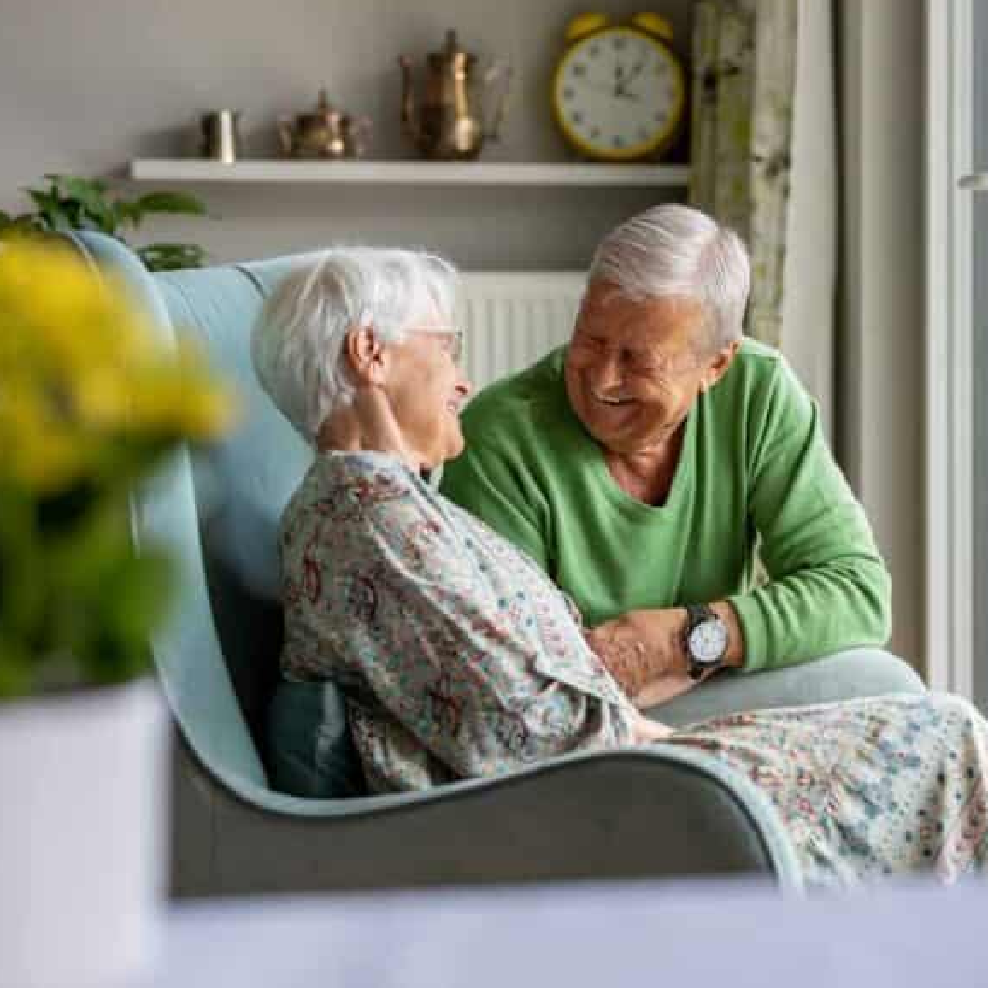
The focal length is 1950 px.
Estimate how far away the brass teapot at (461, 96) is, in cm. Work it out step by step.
Opposite edges: (451, 30), (451, 161)
Real span ≈ 29.3 cm
Span in pixels = 161 - 30 = 131 px
Distance from the camera = focal length * real span / span in pixels = 1950 * 29.3 / 131 = 436.1 cm
